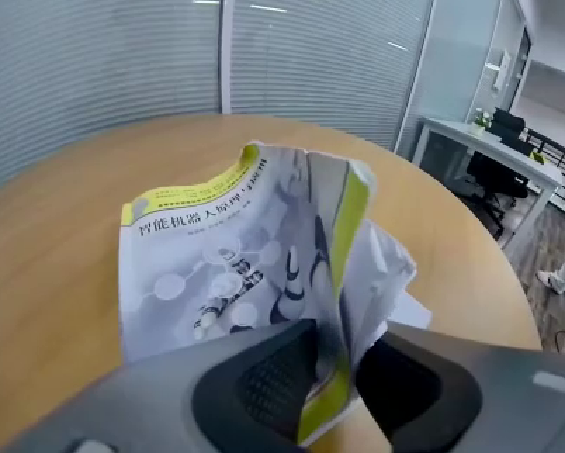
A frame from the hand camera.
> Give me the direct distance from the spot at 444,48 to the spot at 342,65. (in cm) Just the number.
92.7
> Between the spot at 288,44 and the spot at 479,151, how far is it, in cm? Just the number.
122.2
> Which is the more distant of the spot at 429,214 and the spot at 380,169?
spot at 380,169
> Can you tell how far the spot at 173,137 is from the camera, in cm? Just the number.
46.2
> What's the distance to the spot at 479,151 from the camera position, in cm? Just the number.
88.6
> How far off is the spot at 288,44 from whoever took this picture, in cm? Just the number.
66.4
